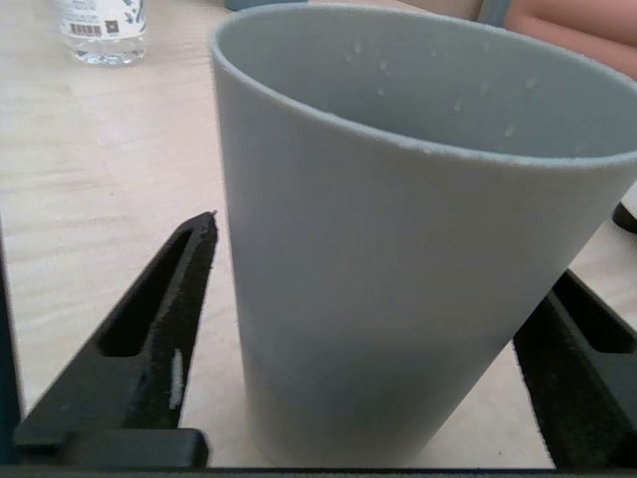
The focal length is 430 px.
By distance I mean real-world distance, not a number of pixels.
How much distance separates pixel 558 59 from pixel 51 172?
0.245 meters

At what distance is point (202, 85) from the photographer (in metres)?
0.363

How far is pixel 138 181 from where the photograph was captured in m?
0.236

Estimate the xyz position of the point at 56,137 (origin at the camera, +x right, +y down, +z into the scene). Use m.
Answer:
(-0.166, -0.065, 0.268)

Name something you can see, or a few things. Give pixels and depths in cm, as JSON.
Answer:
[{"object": "cup", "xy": [401, 265], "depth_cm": 6.2}]

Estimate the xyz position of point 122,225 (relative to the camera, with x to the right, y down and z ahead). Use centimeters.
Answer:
(-9.4, -0.6, 20.4)

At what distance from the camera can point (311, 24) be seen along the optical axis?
0.336 feet

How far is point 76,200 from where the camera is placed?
0.216 metres

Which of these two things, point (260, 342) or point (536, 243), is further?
point (260, 342)

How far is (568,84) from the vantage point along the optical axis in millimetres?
88

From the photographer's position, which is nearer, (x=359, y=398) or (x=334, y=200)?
(x=334, y=200)

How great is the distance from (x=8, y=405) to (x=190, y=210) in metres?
0.374

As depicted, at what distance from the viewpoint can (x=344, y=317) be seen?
72 millimetres

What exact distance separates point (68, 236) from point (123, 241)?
2.5 centimetres

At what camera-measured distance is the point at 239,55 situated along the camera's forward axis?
0.292ft

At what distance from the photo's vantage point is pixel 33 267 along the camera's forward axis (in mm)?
177

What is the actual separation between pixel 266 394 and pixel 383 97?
0.266 feet

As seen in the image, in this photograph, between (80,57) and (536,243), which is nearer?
(536,243)
